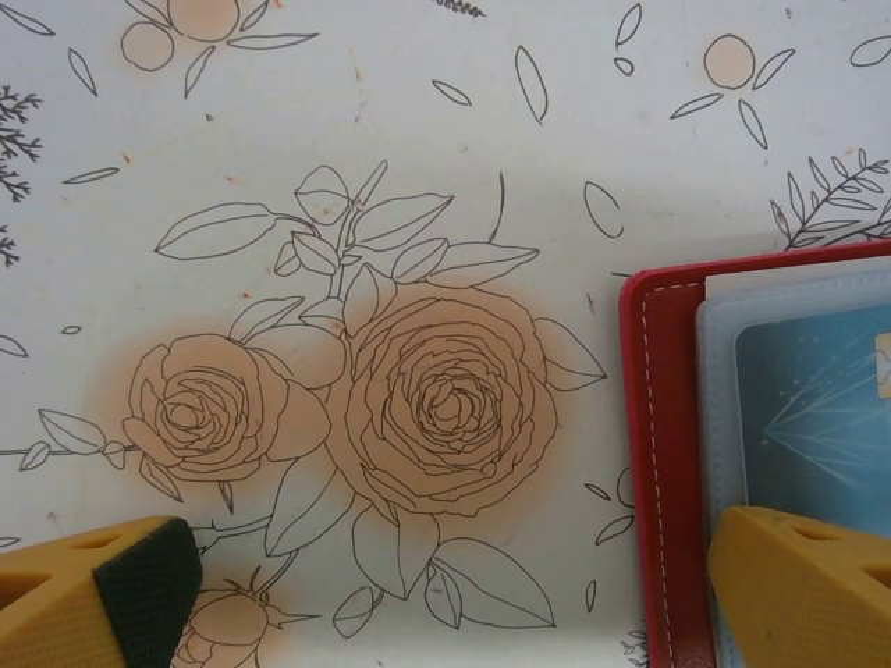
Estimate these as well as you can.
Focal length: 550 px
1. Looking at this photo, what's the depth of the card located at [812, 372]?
About 8.9 cm from the camera.
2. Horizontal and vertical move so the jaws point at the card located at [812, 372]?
Approximately 5.9 cm right and 2.8 cm up.
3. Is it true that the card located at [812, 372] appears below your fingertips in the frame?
No.
